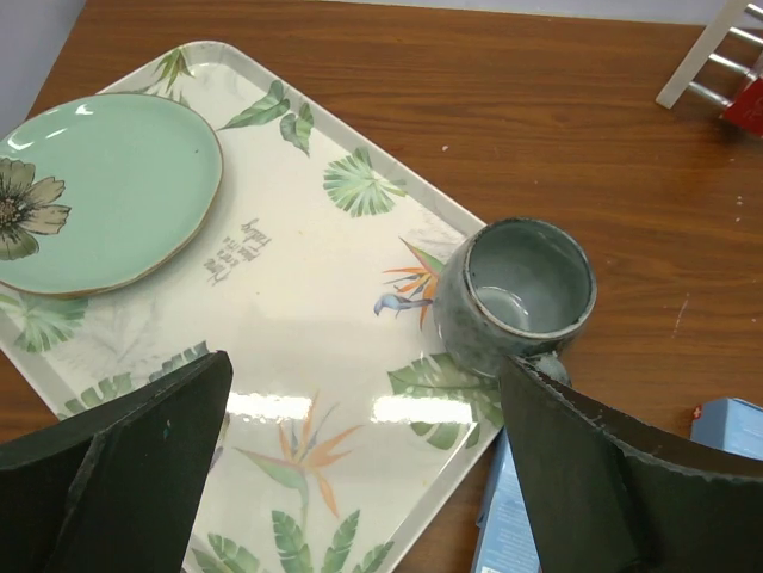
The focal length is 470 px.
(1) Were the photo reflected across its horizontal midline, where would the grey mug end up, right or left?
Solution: Right.
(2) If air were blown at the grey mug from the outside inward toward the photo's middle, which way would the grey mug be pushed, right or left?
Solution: Left.
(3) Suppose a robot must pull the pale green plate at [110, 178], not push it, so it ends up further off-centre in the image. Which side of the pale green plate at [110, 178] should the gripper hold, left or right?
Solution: Left.
